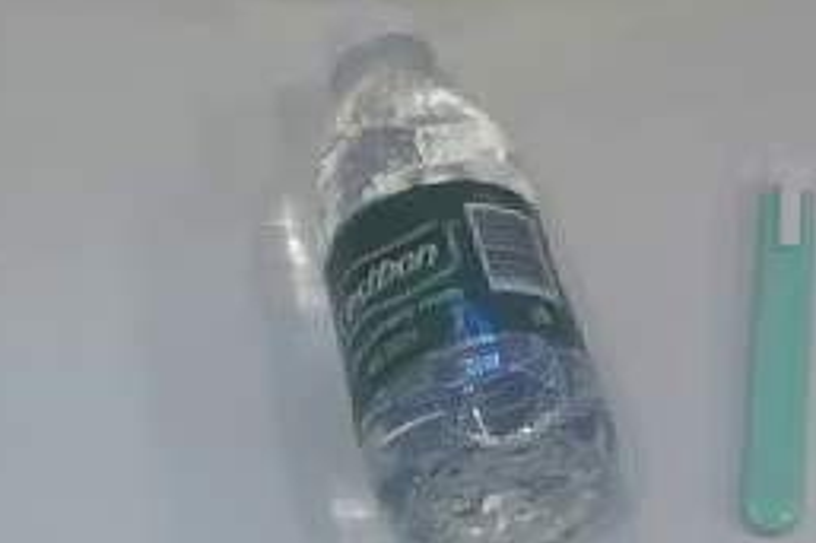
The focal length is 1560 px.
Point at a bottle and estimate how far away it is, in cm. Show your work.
Pixel: (484, 433)
Edge pixels: (334, 320), (550, 254)
Apparent size = sqrt((550 - 334)^2 + (320 - 254)^2) = 226 px
Physical size ≈ 5.6 cm
Depth = focal length * physical size / apparent size = 1560 * 5.6 / 226 = 38.7 cm
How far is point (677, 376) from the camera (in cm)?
42.8
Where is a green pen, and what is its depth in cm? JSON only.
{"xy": [782, 347], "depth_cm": 42.7}
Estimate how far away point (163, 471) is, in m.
0.411
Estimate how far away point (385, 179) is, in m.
0.405
